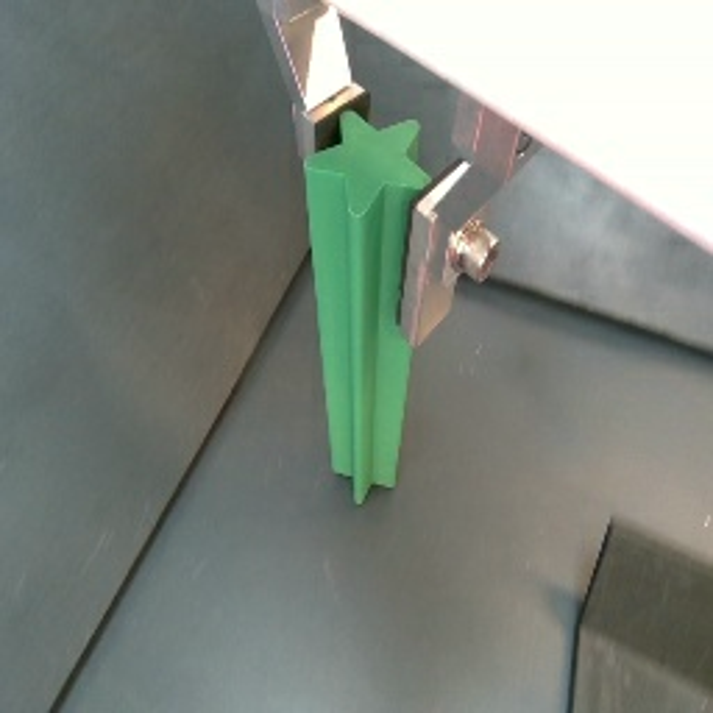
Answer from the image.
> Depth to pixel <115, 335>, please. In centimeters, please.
22.6
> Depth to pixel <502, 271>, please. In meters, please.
0.291
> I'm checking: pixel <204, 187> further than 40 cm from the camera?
no
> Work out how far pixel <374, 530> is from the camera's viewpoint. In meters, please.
0.229
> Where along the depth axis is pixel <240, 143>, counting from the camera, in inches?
11.4
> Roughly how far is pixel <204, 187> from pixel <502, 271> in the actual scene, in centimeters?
19.7
